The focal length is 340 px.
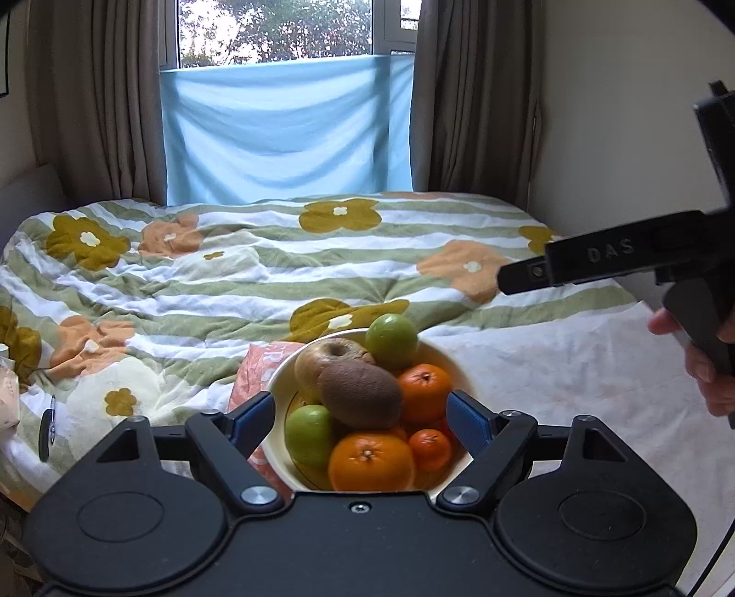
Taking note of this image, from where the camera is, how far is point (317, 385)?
27.3 cm

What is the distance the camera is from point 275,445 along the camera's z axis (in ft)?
0.866

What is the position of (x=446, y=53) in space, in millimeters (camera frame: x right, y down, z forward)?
(349, -1079, 1049)

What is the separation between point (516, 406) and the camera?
320mm

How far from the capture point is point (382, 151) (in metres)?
1.433

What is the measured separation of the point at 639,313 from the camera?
43.4 centimetres

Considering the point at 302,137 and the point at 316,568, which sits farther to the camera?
the point at 302,137

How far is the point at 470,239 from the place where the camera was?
974 mm

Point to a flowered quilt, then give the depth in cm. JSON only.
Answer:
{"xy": [230, 285], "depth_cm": 81.4}

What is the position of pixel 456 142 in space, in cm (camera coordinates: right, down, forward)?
(41.2, -76.1, 129.3)

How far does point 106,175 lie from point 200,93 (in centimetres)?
52.6

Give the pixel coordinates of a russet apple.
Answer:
(327, 358)

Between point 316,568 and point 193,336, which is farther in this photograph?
point 193,336

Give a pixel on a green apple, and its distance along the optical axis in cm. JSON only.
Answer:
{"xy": [393, 340], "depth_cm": 31.3}

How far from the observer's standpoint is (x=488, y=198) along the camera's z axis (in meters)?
1.317

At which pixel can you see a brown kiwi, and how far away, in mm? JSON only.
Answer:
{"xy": [359, 394], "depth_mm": 238}

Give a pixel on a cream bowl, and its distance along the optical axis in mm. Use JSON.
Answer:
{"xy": [456, 370], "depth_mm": 320}

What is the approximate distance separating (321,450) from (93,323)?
0.796 metres

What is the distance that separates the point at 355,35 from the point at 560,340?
145.5 cm

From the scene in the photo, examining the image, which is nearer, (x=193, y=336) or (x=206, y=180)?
(x=193, y=336)

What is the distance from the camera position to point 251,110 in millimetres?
1207

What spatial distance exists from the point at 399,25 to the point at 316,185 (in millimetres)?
855

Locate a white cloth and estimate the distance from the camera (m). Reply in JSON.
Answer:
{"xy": [574, 368], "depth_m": 0.356}
